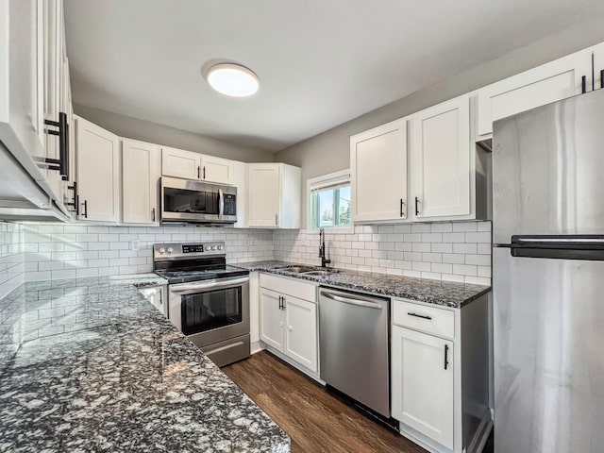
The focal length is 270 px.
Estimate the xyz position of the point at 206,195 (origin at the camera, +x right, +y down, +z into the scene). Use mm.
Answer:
(-1014, -325, 2898)

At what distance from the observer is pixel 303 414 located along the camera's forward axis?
6.54 feet

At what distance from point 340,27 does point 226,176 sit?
198 centimetres

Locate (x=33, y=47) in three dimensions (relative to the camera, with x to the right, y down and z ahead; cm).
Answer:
(-41, -27, 42)

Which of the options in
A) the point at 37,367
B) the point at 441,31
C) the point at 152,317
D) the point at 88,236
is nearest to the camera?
the point at 37,367

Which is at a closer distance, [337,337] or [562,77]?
[562,77]

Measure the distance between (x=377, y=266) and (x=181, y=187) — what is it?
6.83 ft

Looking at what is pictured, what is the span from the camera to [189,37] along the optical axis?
1.68 m

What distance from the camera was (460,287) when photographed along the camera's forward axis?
1.88 metres

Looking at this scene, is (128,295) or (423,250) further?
(423,250)

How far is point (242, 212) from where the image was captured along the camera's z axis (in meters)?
3.29

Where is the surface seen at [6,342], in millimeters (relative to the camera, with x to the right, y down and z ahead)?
(-1088, 425, 1007)

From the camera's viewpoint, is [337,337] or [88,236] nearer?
[337,337]

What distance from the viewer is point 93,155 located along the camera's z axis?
7.09 ft

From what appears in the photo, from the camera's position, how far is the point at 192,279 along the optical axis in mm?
2471

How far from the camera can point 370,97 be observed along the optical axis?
242 cm

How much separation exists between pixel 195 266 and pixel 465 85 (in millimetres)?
3037

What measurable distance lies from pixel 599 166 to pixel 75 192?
2872mm

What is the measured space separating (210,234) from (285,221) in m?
0.92

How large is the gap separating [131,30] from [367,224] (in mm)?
2118

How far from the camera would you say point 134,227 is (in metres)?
2.79

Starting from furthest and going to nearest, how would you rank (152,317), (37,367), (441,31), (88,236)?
(88,236) → (441,31) → (152,317) → (37,367)

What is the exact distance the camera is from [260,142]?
3604 millimetres
